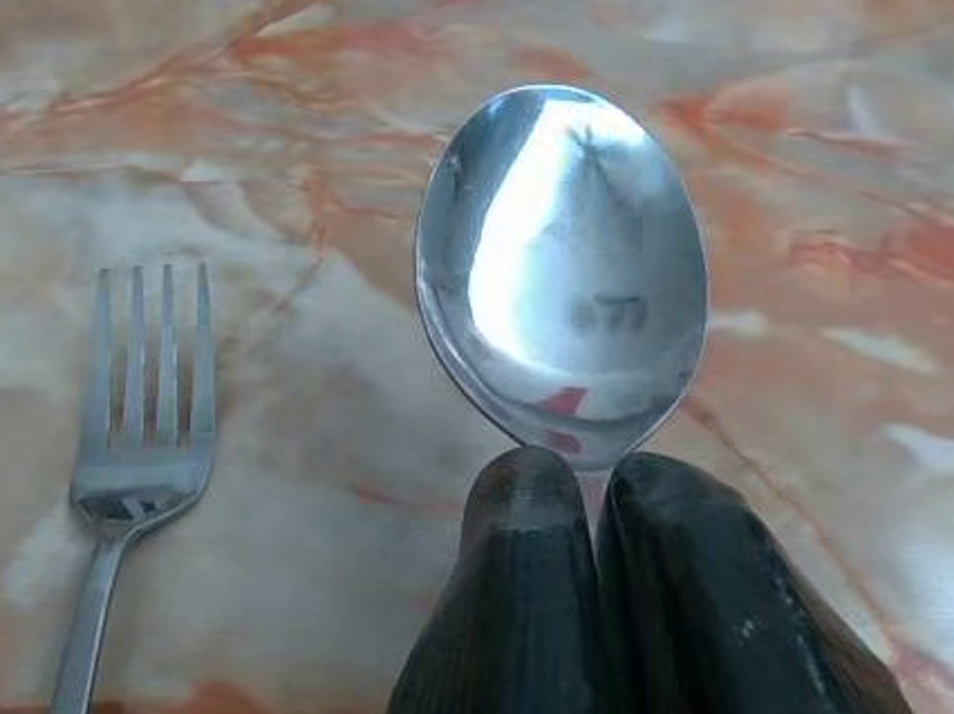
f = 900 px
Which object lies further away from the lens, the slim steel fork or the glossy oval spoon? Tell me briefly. Farther: the slim steel fork
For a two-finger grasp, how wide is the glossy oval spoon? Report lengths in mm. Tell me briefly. 48 mm or so.
